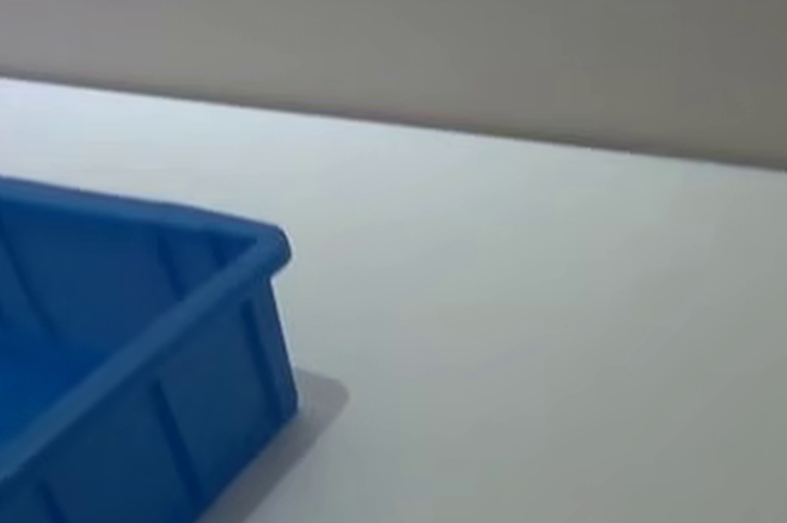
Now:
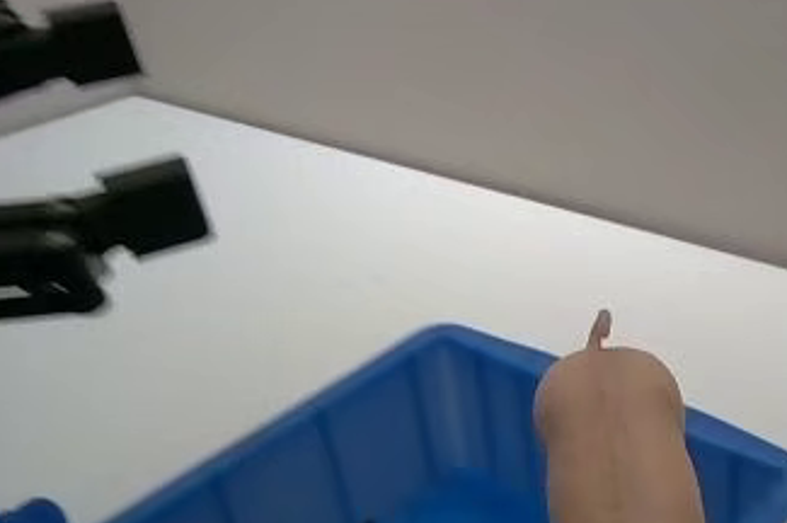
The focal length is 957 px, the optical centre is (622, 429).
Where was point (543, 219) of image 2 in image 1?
[81, 105]
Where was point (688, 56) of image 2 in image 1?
out of view
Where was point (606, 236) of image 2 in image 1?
[152, 113]
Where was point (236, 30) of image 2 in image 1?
out of view
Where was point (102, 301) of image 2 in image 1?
out of view
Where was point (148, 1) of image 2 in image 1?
out of view
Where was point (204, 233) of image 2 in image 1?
out of view
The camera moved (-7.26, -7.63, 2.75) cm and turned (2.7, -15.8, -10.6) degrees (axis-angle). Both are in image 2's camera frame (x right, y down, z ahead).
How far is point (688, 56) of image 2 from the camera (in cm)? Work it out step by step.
In image 1: out of view, so can't triangulate
Estimated depth: about 55.6 cm
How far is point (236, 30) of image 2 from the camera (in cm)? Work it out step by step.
In image 1: out of view, so can't triangulate
Estimated depth: about 77.4 cm
